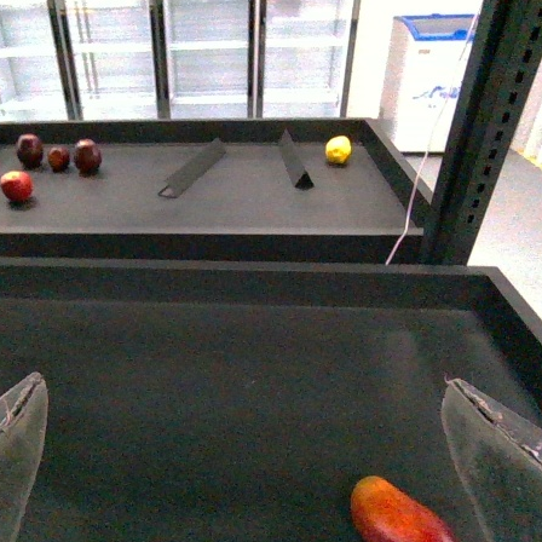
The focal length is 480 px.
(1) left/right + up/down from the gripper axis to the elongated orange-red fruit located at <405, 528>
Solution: 17.9 centimetres right / 34.8 centimetres down
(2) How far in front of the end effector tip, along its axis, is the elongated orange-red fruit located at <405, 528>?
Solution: 19.8 centimetres
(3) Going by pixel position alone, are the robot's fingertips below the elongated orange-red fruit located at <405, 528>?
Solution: no
